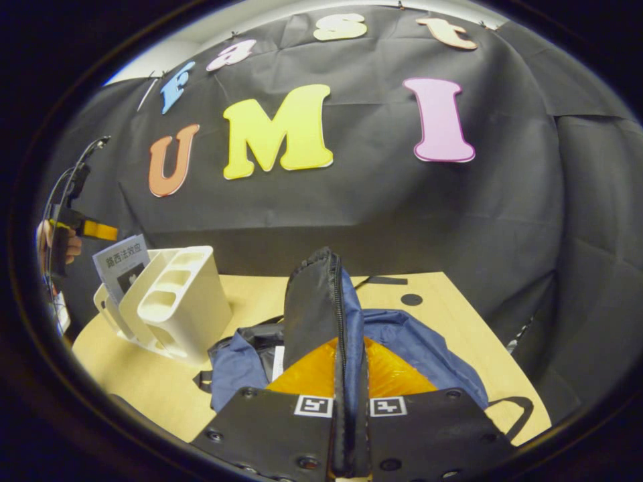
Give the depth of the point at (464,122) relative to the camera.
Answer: Looks like 40.8 cm.
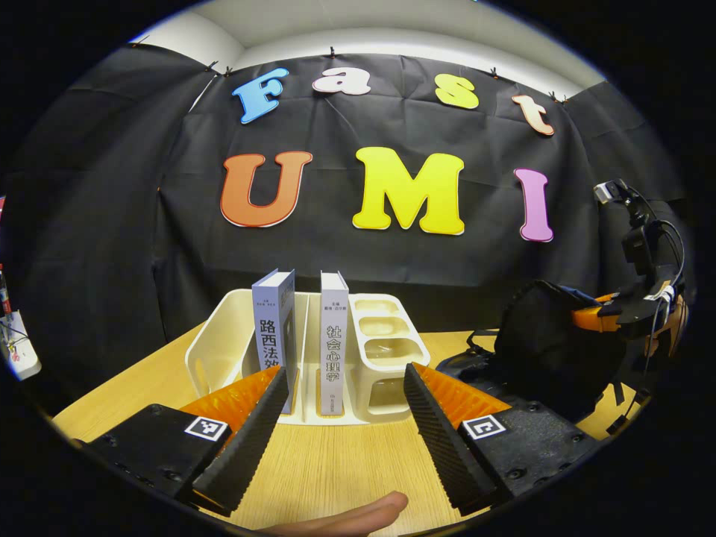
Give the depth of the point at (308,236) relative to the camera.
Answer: Looks like 66.9 cm.
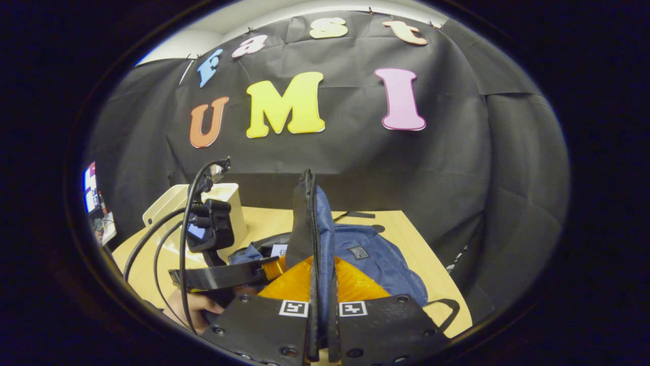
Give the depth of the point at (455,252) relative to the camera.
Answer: Looks like 60.1 cm.
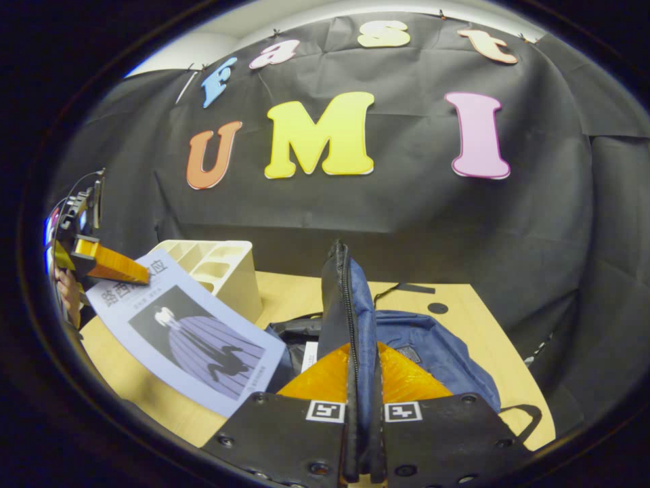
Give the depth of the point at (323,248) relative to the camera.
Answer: Looks like 67.3 cm.
